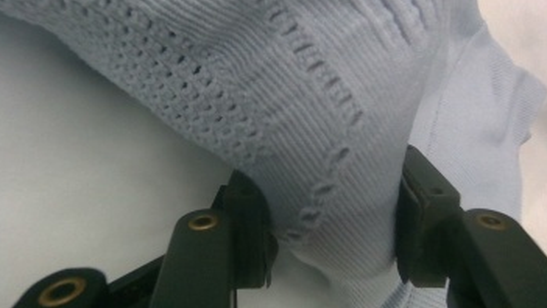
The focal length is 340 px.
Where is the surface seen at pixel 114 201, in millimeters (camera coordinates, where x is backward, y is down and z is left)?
(-96, 13, 43)

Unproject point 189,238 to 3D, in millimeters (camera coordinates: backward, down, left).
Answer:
(-65, 16, 16)

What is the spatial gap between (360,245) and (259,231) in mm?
25

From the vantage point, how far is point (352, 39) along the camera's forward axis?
66 millimetres

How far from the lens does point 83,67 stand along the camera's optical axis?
0.327ft

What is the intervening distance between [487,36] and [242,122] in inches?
7.96

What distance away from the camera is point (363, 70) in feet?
0.221

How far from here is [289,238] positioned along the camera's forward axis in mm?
79

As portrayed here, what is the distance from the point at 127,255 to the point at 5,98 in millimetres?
51

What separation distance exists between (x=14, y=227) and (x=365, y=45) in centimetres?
9.2

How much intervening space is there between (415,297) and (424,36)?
0.254 ft

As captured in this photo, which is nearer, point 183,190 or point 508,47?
point 183,190

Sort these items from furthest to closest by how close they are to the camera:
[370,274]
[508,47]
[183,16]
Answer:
[508,47]
[370,274]
[183,16]

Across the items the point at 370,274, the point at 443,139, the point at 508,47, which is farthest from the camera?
the point at 508,47

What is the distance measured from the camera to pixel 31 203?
88 mm

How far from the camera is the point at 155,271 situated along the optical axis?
6.6 centimetres

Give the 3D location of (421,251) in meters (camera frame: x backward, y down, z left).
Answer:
(-0.076, 0.022, -0.034)

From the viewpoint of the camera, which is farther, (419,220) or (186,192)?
(186,192)

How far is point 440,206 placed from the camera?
7.3 cm

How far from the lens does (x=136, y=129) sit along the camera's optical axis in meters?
0.102

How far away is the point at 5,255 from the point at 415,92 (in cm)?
10.2

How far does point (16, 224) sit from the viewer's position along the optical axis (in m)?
0.086

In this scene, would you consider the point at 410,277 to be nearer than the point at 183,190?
Yes
